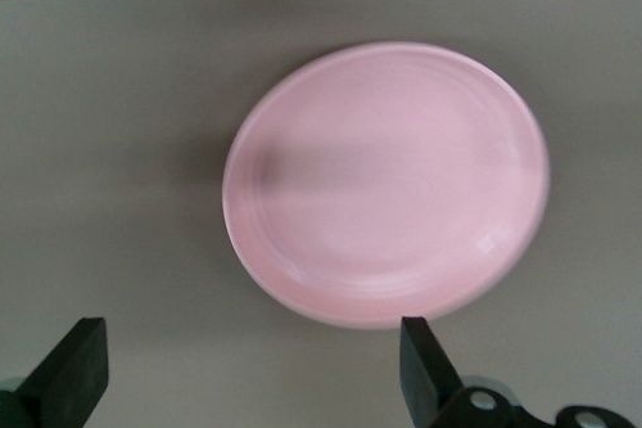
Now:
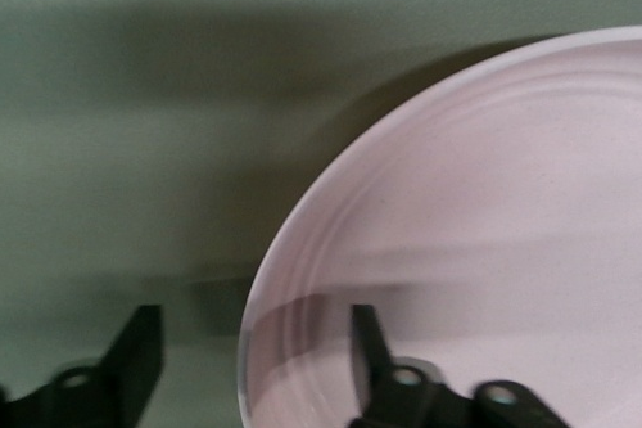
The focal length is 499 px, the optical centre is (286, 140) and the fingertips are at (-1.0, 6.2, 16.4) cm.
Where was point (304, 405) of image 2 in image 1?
[256, 221]
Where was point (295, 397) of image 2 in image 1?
[251, 216]
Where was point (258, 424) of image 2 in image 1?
[233, 226]
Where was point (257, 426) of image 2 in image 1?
[232, 226]
